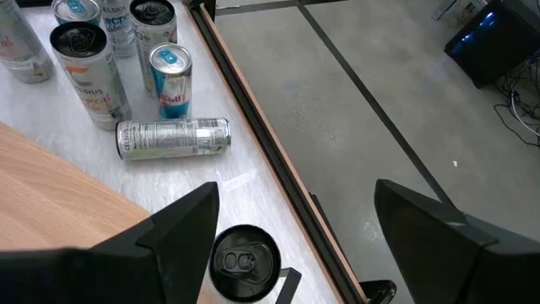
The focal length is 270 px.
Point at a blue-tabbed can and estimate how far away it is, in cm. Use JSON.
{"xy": [170, 55], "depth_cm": 34.7}
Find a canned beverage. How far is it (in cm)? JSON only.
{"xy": [147, 19], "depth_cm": 33.9}
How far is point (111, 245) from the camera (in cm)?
5.9
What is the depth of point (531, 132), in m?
2.102
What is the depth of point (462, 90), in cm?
211.9
